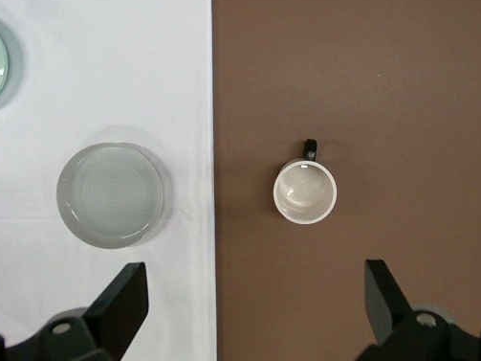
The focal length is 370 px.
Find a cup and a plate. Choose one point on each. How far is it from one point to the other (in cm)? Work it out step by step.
Cup: pixel (304, 186), depth: about 63.5 cm
Plate: pixel (109, 184), depth: about 64.5 cm
Gap in the image plane: about 34.0 cm
Depth gap = 64.5 - 63.5 = 1.0 cm
Distance = sqrt(gap in the image plane^2 + depth gap^2) = sqrt(34.0^2 + 1.0^2) = 34.0 cm
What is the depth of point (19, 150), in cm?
65.2
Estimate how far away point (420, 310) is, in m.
0.11
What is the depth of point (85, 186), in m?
0.65
